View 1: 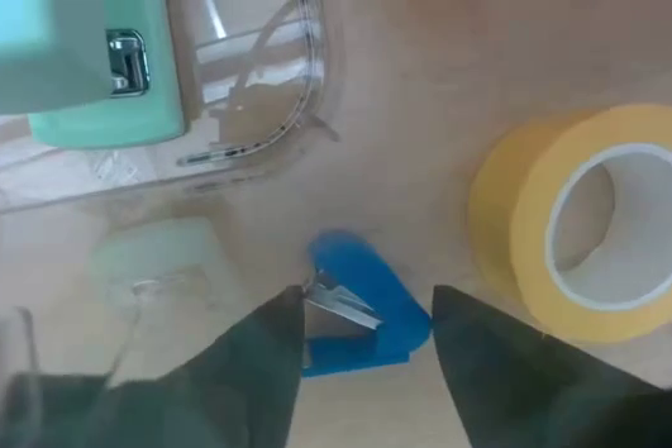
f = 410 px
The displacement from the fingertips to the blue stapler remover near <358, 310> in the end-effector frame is 2 mm to the left, 2 mm down and 1 mm back.
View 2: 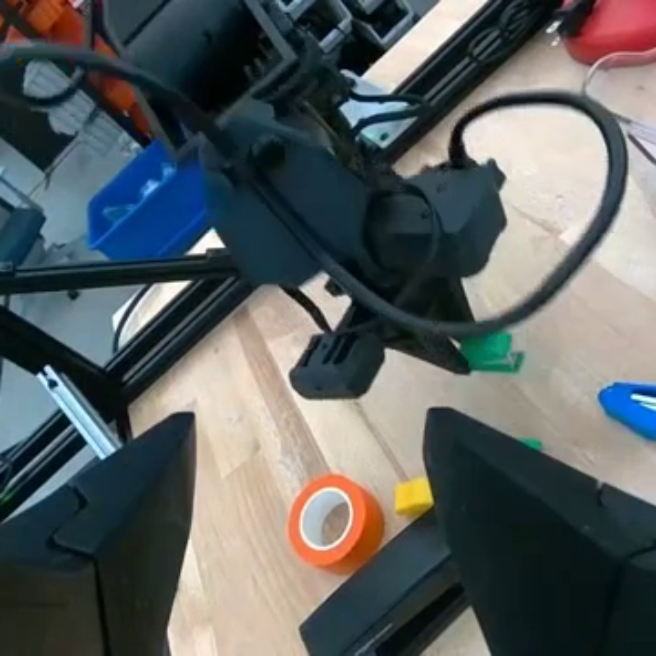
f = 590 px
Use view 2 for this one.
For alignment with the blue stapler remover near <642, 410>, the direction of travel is right.
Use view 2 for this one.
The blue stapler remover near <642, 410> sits 312 mm from the camera.
